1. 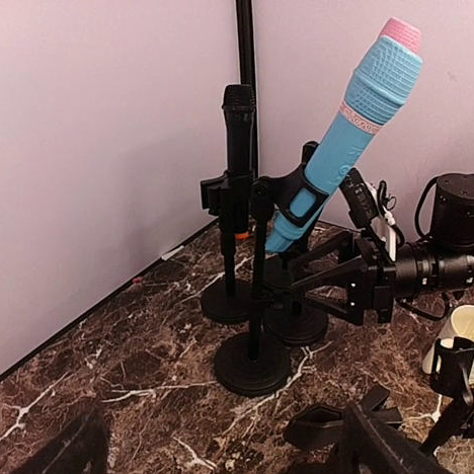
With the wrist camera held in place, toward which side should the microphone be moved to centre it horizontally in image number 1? left
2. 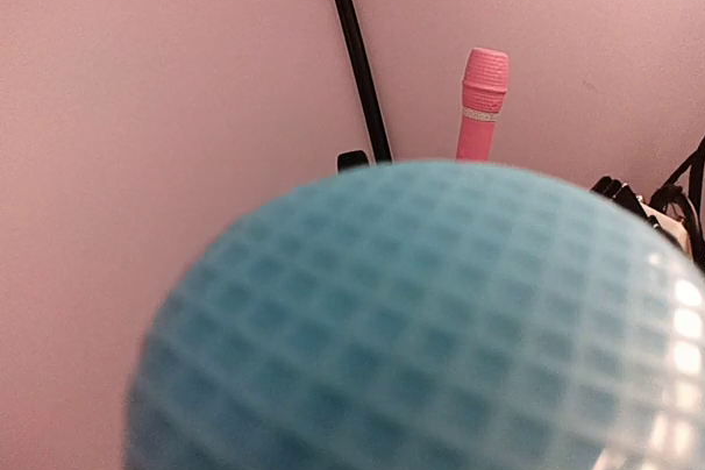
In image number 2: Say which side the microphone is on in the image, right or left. right
